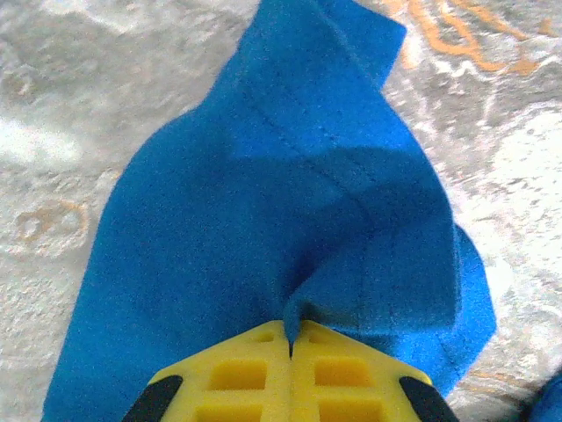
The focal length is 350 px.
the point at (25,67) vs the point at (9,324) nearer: point at (25,67)
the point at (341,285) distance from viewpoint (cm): 9
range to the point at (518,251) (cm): 11
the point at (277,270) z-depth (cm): 10
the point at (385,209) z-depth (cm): 10
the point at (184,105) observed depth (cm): 9
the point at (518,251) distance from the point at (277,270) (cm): 8
